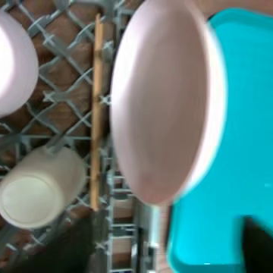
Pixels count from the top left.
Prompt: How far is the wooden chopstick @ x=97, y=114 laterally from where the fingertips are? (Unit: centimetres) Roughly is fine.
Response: For the wooden chopstick @ x=97, y=114: 9 centimetres left.

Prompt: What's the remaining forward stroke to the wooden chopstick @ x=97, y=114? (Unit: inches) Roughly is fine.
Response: 9 inches ahead.

